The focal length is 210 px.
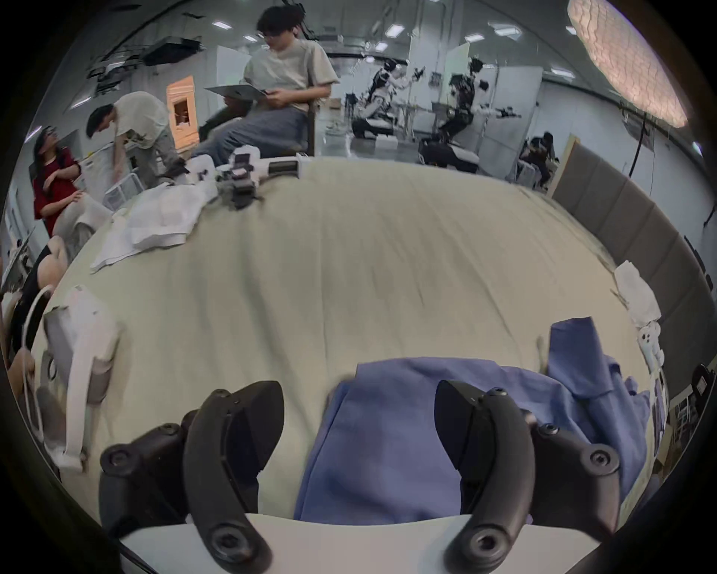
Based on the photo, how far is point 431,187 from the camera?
1.587 ft

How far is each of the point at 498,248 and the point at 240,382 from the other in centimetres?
42.8

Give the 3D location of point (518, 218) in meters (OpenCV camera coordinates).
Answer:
(0.427, -0.187, 0.444)

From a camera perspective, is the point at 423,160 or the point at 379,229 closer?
the point at 379,229

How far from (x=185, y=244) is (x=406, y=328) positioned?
0.362 meters

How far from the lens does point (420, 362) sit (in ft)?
0.576

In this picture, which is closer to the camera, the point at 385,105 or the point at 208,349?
the point at 208,349

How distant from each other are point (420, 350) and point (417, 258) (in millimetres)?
138

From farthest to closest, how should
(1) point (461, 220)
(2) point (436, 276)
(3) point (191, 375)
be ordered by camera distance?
(1) point (461, 220)
(2) point (436, 276)
(3) point (191, 375)

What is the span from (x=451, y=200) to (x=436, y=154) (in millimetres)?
1993

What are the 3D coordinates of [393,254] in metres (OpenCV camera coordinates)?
(0.048, -0.046, 0.286)

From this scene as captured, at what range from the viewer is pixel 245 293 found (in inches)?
8.69

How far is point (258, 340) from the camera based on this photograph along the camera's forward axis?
0.185m

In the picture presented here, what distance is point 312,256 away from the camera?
10.64 inches

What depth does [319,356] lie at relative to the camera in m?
0.181

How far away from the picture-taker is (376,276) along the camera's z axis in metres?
0.255

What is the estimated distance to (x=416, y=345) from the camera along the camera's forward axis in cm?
19.7

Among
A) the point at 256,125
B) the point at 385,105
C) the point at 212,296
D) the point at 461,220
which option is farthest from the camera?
the point at 385,105

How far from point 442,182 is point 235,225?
53.4 centimetres

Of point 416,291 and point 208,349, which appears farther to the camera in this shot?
point 416,291

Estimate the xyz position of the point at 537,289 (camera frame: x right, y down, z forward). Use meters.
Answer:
(0.294, 0.002, 0.269)

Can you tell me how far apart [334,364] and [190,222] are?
13.77 inches

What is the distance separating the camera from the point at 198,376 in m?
0.151
